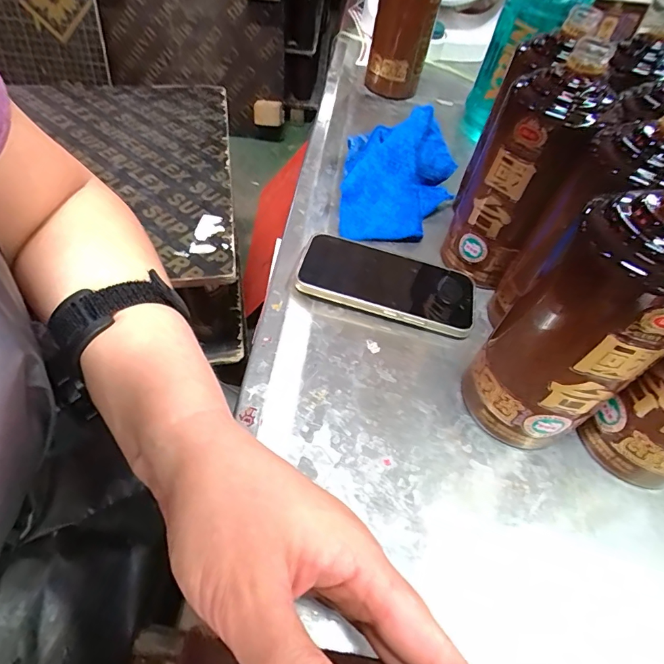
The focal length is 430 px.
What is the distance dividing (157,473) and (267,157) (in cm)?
173.5

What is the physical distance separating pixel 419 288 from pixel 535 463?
204 mm

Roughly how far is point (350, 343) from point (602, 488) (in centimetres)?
20.6

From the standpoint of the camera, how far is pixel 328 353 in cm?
34.0

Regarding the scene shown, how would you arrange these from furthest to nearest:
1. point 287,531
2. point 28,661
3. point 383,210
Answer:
point 383,210 → point 28,661 → point 287,531

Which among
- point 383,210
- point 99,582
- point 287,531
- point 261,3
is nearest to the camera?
point 287,531

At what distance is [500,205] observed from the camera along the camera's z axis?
34.2 centimetres

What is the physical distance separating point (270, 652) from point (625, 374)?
0.214 metres

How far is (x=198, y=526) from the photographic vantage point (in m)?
0.150

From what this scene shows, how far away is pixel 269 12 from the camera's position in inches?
56.18

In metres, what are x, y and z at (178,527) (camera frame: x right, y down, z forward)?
(-0.055, 0.070, 0.153)

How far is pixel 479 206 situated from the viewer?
0.359 meters

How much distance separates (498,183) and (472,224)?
0.154 feet

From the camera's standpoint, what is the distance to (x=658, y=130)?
0.816 feet

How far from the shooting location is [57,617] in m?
0.213

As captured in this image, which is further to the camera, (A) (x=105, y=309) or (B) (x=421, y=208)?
(B) (x=421, y=208)

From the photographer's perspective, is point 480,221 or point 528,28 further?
point 528,28

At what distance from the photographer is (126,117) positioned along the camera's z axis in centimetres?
84.1

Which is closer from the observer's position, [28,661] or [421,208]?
[28,661]

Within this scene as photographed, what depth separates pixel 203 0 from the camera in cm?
144.2

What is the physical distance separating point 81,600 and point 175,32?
1822mm

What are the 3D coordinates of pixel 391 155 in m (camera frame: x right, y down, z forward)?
(0.064, -0.190, 0.458)

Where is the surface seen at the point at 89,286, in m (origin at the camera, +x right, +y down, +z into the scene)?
(-0.137, -0.026, 0.240)
